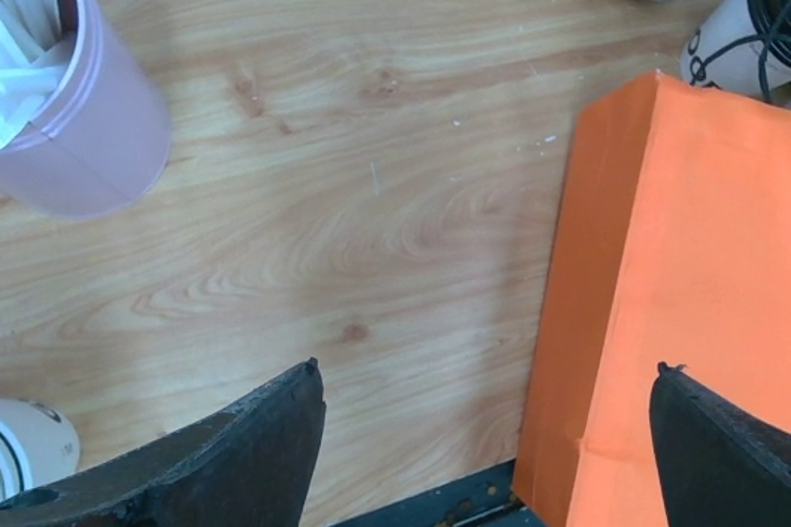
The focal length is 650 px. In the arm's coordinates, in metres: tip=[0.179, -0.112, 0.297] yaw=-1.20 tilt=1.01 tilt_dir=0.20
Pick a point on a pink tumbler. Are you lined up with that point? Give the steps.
Pink tumbler: pixel (82, 160)
Spot straight below the gripper: (375, 364)
Error right in the image ~ -0.149 m
Error up in the image ~ 0.096 m
Image right, in the arm's axes = (cos(yaw), sin(yaw)) = (cos(-1.20), sin(-1.20)) = (0.362, -0.932)
Image up, in the arm's axes = (-sin(yaw), cos(yaw)) = (0.932, 0.362)
Move = error right * image right + error up * image up = -0.149 * (0.362, -0.932) + 0.096 * (0.932, 0.362) = (0.036, 0.174) m
Goal = tip + move = (0.179, -0.112) + (0.036, 0.174) = (0.215, 0.062) m
Distance to move = sqrt(0.036**2 + 0.174**2) = 0.178 m
Lined up (within 0.02 m)? 0.178 >= 0.02, so no
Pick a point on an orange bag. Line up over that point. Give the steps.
Orange bag: pixel (763, 227)
Spot straight below the gripper: (375, 364)
Error right in the image ~ 0.201 m
Error up in the image ~ 0.078 m
Image right, in the arm's axes = (cos(yaw), sin(yaw)) = (cos(-1.20), sin(-1.20)) = (0.362, -0.932)
Image up, in the arm's axes = (-sin(yaw), cos(yaw)) = (0.932, 0.362)
Move = error right * image right + error up * image up = 0.201 * (0.362, -0.932) + 0.078 * (0.932, 0.362) = (0.145, -0.159) m
Goal = tip + move = (0.179, -0.112) + (0.145, -0.159) = (0.324, -0.271) m
Distance to move = sqrt(0.145**2 + (-0.159)**2) = 0.215 m
Lined up to begin with (within 0.02 m)? 0.215 >= 0.02, so no
